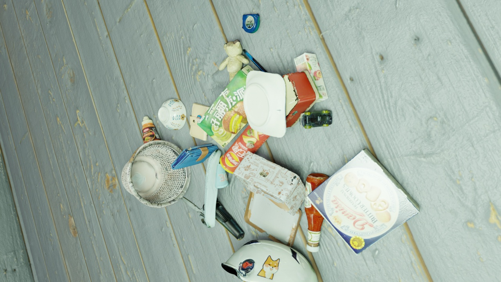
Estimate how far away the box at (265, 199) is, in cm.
101.0
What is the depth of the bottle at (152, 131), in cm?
136.3
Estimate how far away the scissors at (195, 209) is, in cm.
127.3
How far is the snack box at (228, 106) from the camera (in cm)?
105.5
